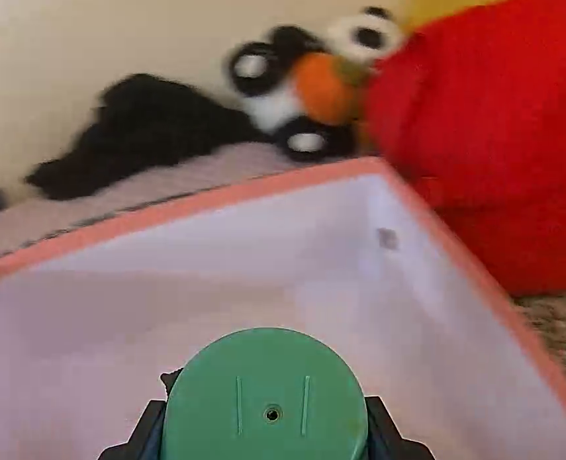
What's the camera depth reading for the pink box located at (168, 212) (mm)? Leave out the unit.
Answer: 286
